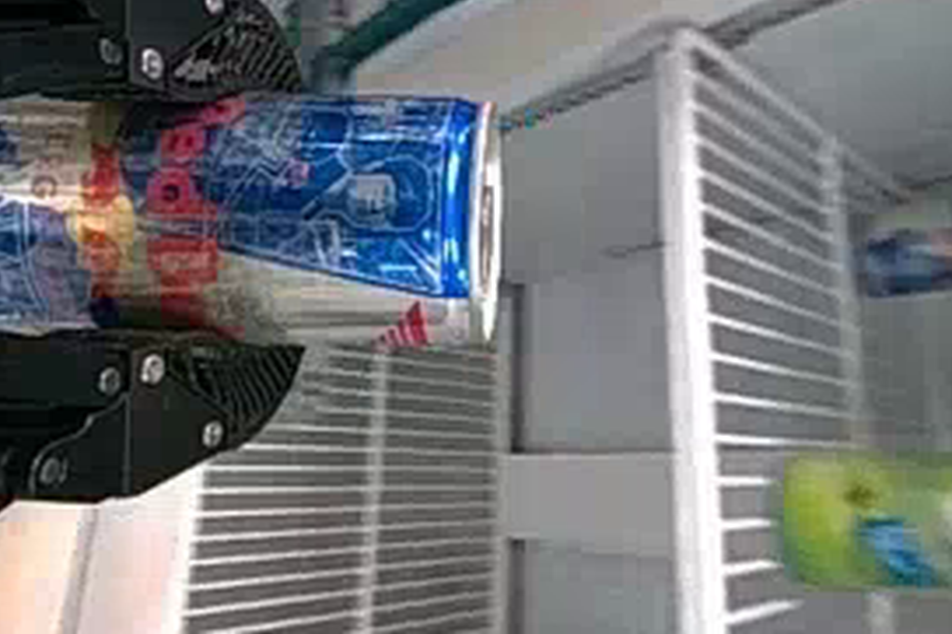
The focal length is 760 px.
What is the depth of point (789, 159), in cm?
48.2
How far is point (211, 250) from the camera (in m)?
0.138
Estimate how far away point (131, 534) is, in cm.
54.7
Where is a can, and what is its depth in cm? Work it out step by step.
Location: (267, 218)
Edge pixels: (205, 328), (210, 107)
Apparent size = sqrt((210 - 205)^2 + (328 - 107)^2) = 221 px
Actual size: about 4.2 cm
Depth = focal length * actual size / apparent size = 760 * 4.2 / 221 = 14.4 cm
